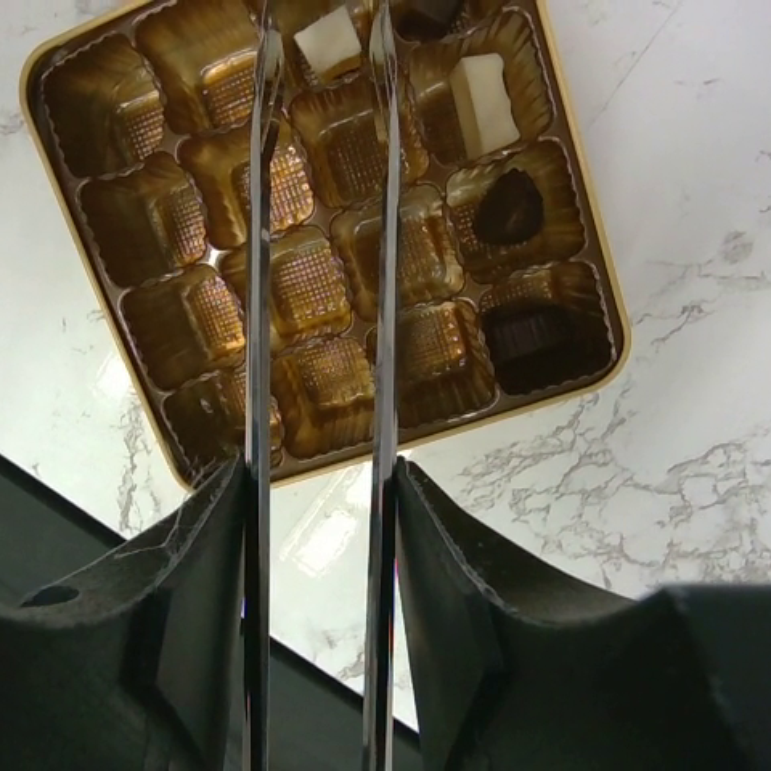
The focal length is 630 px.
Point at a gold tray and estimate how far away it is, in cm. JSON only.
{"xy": [135, 100], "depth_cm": 25.5}
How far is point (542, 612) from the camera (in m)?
0.063
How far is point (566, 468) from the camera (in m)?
0.291
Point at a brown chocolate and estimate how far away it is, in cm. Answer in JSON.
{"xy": [511, 212], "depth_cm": 23.8}
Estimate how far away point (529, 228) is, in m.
0.239
